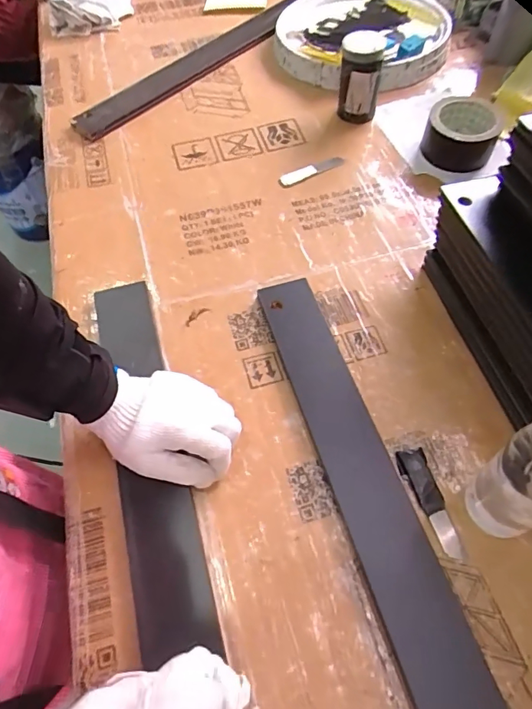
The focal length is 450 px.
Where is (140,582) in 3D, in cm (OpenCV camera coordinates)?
(-10.4, 18.9, 37.7)

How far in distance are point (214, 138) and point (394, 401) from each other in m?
0.469

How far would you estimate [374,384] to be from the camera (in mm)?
469

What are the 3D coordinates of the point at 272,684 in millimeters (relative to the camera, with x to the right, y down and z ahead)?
(5, 247, 339)

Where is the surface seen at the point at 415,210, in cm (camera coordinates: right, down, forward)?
(19.0, -18.3, 57.5)

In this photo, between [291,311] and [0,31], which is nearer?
[291,311]

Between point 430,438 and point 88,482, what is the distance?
323mm

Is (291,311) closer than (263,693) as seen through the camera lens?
No

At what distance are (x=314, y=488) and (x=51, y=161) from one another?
0.607 metres

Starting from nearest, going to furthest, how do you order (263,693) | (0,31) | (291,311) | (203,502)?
1. (263,693)
2. (203,502)
3. (291,311)
4. (0,31)

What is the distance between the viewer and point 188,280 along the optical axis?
0.551 meters

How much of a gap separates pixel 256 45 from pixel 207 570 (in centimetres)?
76.8

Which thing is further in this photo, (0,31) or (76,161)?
(0,31)

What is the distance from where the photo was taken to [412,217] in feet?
1.856

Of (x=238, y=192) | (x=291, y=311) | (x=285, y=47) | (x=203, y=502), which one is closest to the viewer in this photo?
(x=203, y=502)

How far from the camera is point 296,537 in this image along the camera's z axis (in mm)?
393

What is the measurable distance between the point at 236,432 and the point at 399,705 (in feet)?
0.776

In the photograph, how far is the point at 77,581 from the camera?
380mm

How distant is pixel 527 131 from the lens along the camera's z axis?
0.429m

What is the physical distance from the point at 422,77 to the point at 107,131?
474 millimetres

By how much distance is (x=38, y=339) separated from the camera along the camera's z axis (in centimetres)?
33.2

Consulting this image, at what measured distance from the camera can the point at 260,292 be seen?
52.6cm

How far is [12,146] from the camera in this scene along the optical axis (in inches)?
50.88
